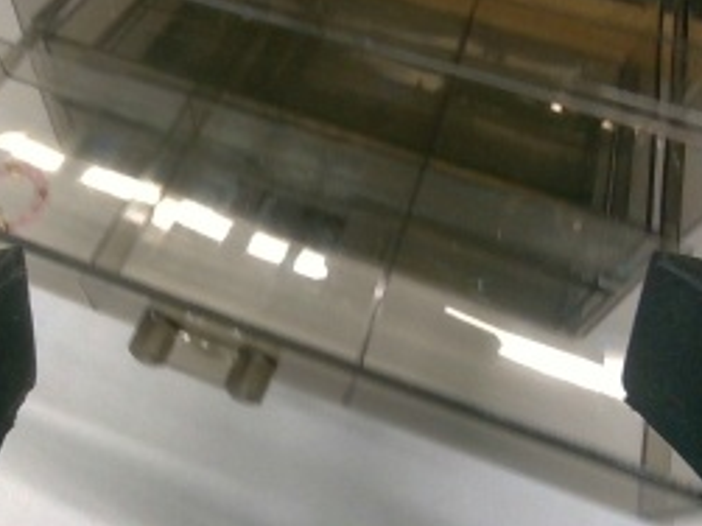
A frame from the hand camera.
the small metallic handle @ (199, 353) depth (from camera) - 144 millimeters
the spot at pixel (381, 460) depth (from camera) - 217 millimeters
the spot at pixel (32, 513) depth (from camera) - 188 millimeters
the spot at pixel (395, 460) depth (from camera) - 218 millimeters
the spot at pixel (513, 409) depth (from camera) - 235 millimeters
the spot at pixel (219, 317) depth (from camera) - 135 millimeters
